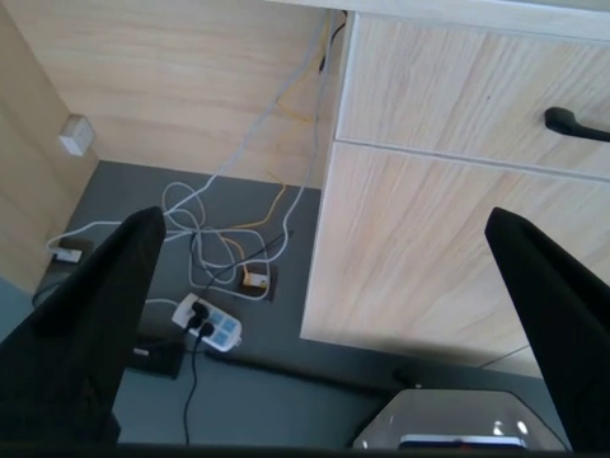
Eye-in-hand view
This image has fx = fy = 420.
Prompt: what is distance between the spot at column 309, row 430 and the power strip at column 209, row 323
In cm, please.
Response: 32.9 centimeters.

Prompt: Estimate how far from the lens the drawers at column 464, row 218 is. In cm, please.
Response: 47.4 centimeters.

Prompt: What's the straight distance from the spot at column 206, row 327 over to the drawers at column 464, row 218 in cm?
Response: 70.8 centimeters.

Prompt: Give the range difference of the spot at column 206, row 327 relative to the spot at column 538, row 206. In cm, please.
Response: 56.0 centimeters.

